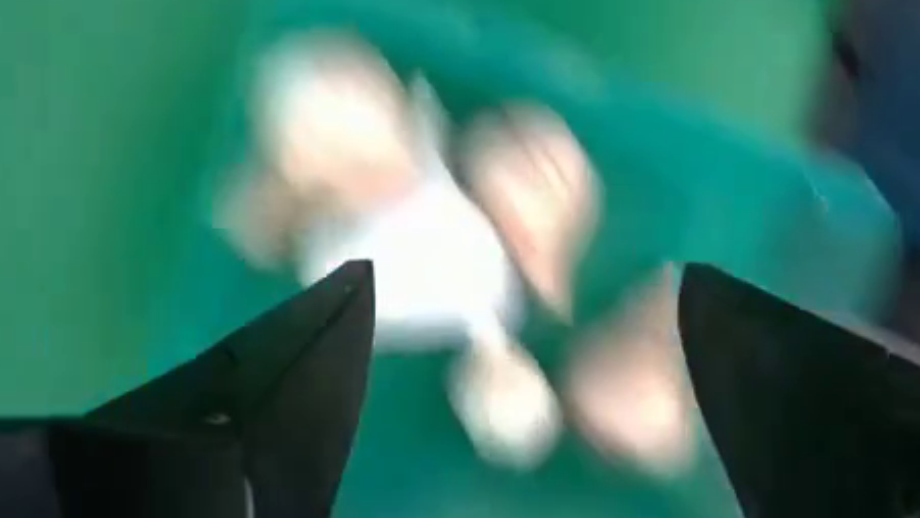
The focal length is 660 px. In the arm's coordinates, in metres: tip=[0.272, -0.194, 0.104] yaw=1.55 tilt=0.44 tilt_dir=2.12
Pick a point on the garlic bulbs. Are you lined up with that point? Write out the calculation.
Garlic bulbs: at (400, 223)
Going straight down, the gripper lands at: (383, 217)
Offset right in the image ≈ 0.004 m
Offset up in the image ≈ -0.002 m
Image right, in the arm's axes = (cos(yaw), sin(yaw)) = (cos(1.55), sin(1.55)) = (0.021, 1.000)
Image up, in the arm's axes = (-sin(yaw), cos(yaw)) = (-1.000, 0.021)
Move = offset right × image right + offset up × image up = 0.004 × (0.021, 1.000) + (-0.002) × (-1.000, 0.021) = (0.002, 0.004) m
New position = tip + move = (0.272, -0.194) + (0.002, 0.004) = (0.274, -0.190) m
Distance to move = √(0.002² + 0.004²) = 0.004 m
Lined up (within 0.02 m)? 0.004 < 0.02, so yes
